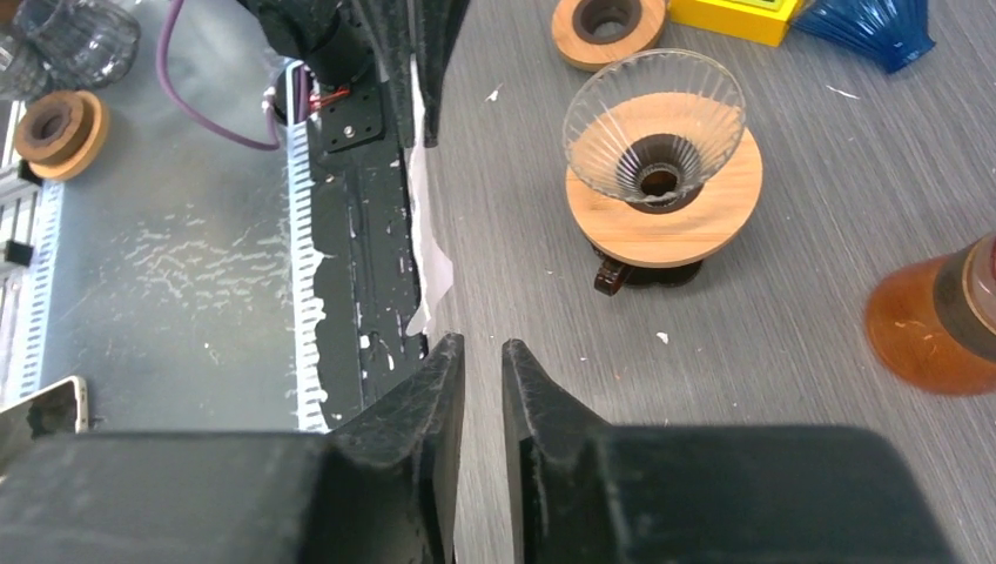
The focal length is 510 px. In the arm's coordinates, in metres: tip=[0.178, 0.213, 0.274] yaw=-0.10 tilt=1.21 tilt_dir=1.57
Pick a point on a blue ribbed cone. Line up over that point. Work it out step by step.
Blue ribbed cone: pixel (873, 26)
Spot straight below the gripper: (575, 417)
Error right in the image ≈ 0.240 m
Error up in the image ≈ 0.267 m
Image right, in the arm's axes = (cos(yaw), sin(yaw)) = (cos(-0.10), sin(-0.10)) = (0.995, -0.100)
Image up, in the arm's axes = (-sin(yaw), cos(yaw)) = (0.100, 0.995)
Move = error right * image right + error up * image up = 0.240 * (0.995, -0.100) + 0.267 * (0.100, 0.995) = (0.265, 0.242) m
New position = tip + move = (0.178, 0.213) + (0.265, 0.242) = (0.443, 0.455) m
Distance to move = sqrt(0.265^2 + 0.242^2) = 0.359 m
Lined up before the move (within 0.02 m)? 0.359 >= 0.02, so no
